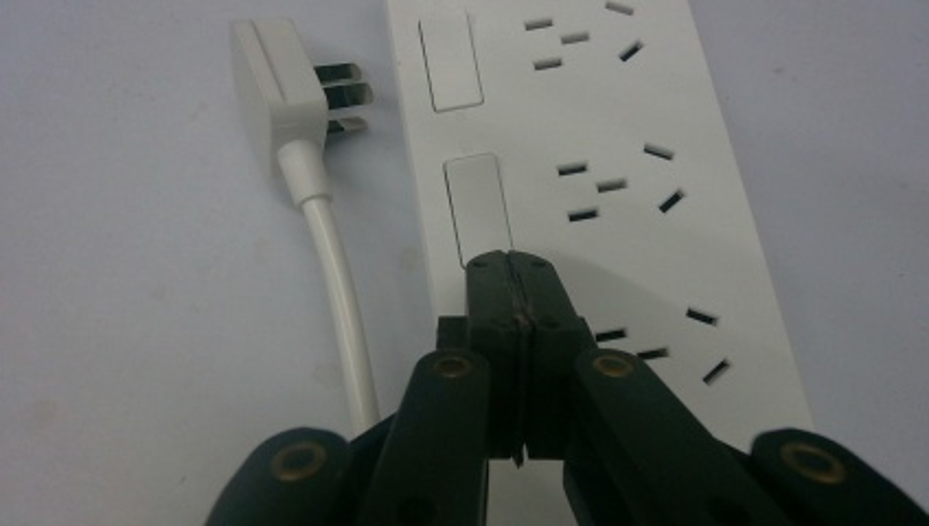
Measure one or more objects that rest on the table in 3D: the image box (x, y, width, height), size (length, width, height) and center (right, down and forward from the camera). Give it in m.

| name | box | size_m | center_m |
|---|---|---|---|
| white power plug | [230, 20, 149, 412] | [0.109, 0.035, 0.038] | [-0.041, -0.011, 0.132] |

